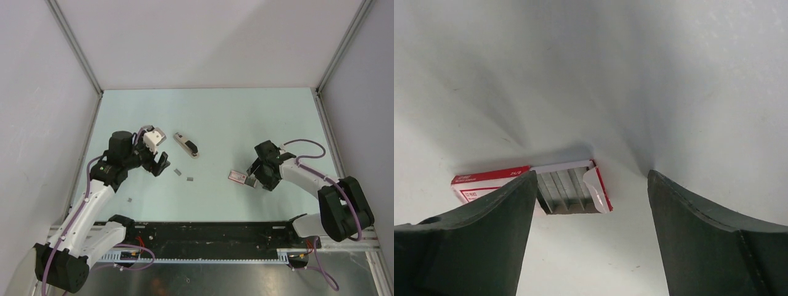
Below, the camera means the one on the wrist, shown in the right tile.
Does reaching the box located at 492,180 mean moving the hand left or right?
left
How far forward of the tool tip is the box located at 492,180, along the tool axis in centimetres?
0.8 cm
